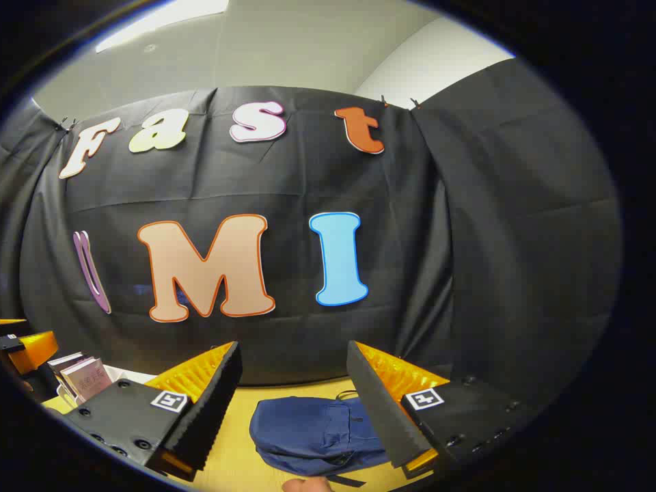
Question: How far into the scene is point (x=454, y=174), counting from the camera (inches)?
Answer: 31.6 in.

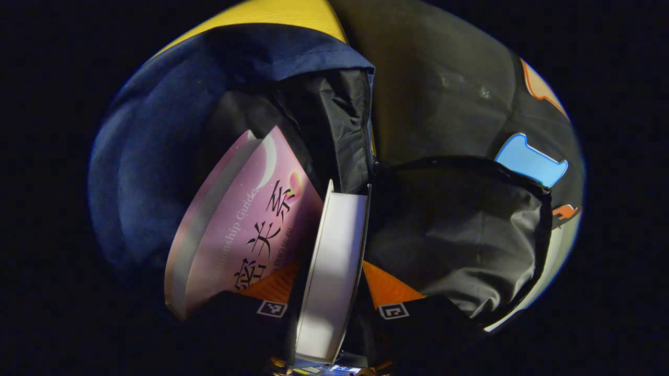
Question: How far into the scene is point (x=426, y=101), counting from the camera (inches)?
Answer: 8.1 in.

